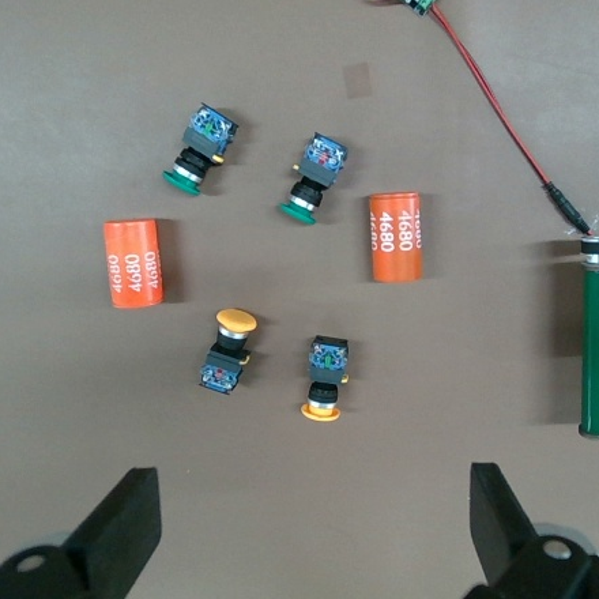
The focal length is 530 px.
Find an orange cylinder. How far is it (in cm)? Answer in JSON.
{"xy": [131, 238], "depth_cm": 48.3}
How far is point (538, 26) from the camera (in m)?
0.469
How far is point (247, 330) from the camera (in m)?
0.507
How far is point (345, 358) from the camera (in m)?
0.510
